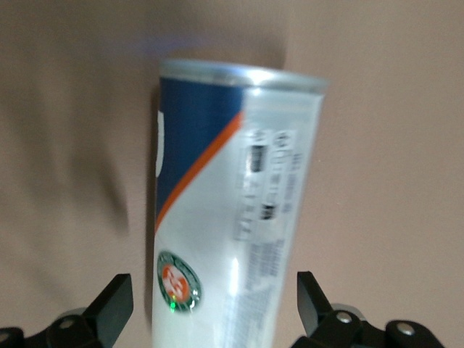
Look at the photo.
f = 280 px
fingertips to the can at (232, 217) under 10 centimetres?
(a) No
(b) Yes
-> (b) Yes
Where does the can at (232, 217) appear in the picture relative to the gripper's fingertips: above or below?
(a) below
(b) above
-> (b) above
